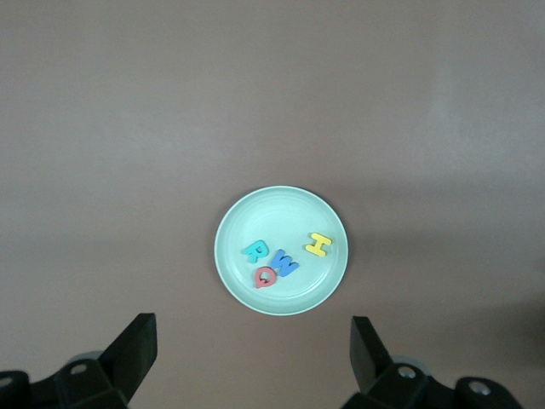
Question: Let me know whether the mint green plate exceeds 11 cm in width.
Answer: yep

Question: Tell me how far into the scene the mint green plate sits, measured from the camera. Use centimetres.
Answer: 51.1

